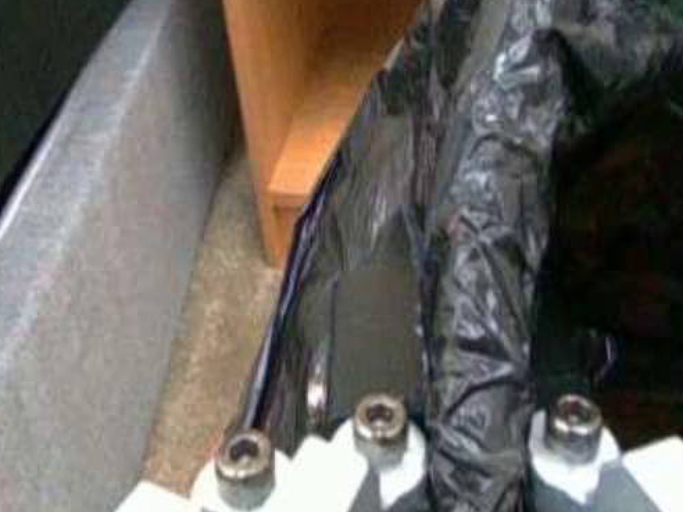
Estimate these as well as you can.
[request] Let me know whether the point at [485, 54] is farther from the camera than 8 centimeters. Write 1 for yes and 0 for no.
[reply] 1
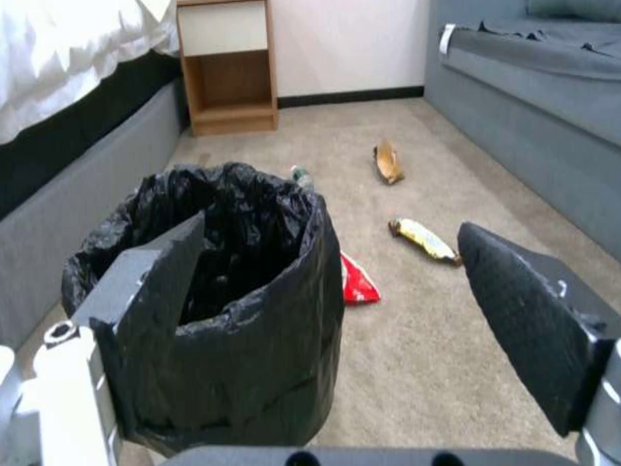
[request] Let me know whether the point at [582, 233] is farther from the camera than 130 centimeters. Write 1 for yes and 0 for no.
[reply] 0
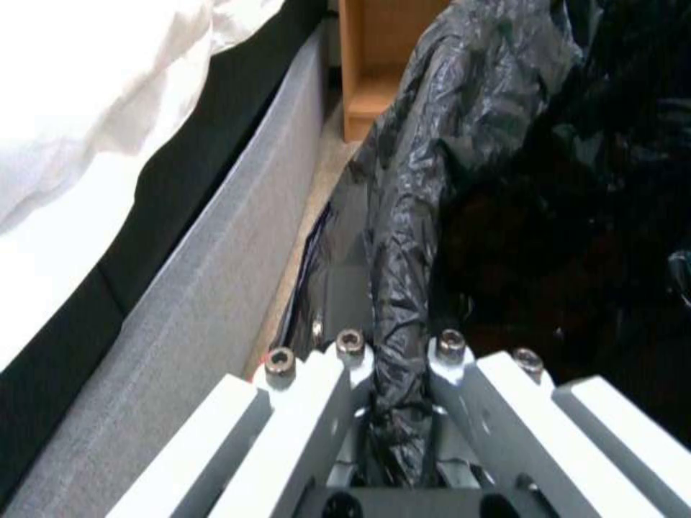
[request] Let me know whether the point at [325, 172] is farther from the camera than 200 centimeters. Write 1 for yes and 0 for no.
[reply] 0
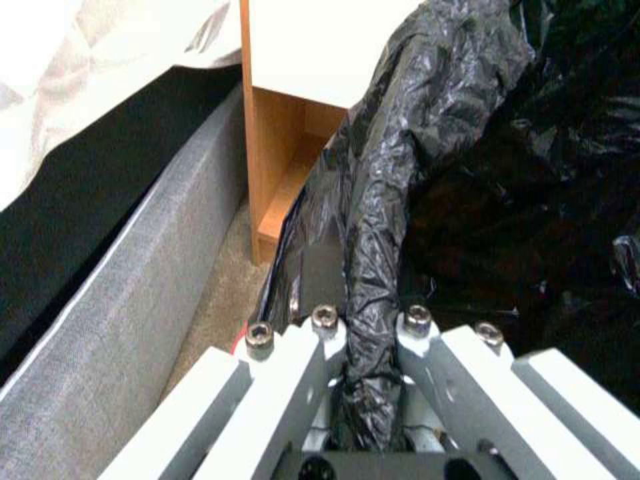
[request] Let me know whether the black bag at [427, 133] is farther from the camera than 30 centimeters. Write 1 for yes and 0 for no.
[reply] 0
